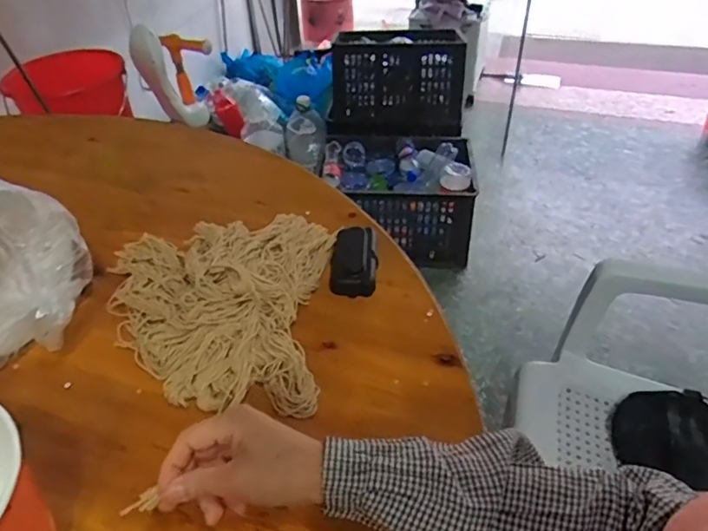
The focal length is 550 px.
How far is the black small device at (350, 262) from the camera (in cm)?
65.2
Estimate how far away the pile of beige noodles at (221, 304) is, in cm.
60.1
